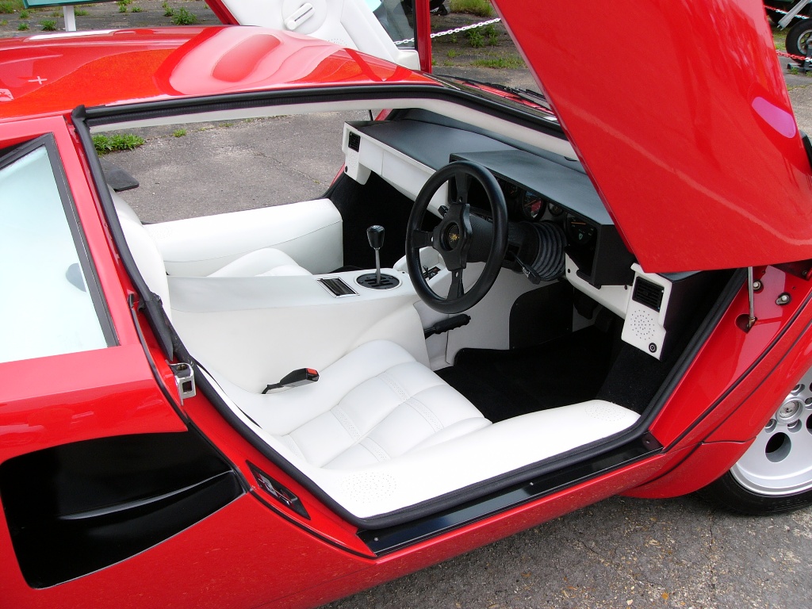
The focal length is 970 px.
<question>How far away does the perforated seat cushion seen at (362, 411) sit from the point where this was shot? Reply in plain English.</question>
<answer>I'd estimate 2.17 meters.</answer>
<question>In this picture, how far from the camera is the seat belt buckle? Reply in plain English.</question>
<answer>It's 2.18 meters away.</answer>
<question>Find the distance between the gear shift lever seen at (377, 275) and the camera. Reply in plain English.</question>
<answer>Depth: 2.48 meters.</answer>
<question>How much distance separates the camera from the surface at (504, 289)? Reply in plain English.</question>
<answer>I'd estimate 2.59 meters.</answer>
